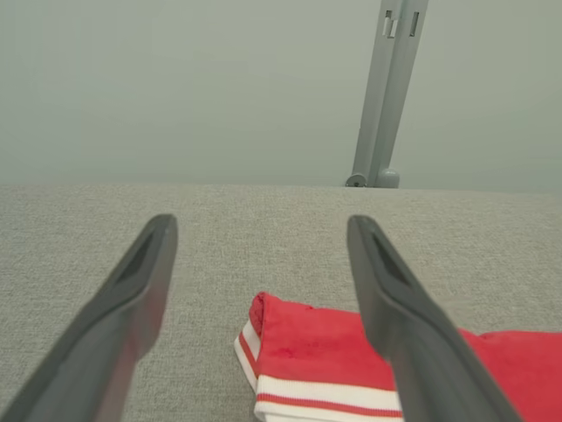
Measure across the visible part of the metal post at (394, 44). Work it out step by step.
Real span ≈ 7.0 cm
Edge pixels: (374, 41), (417, 49)
Span in pixels = sqrt((417 - 374)^2 + (49 - 41)^2) = 44 px
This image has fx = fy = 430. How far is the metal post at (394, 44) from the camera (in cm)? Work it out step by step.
Depth = focal length * real span / span in pixels = 430 * 7.0 / 44 = 68.4 cm
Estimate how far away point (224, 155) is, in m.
0.726
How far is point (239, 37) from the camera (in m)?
0.632
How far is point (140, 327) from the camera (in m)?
0.080
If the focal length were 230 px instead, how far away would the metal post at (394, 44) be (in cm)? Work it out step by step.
Depth = focal length * real span / span in pixels = 230 * 7.0 / 44 = 36.6 cm
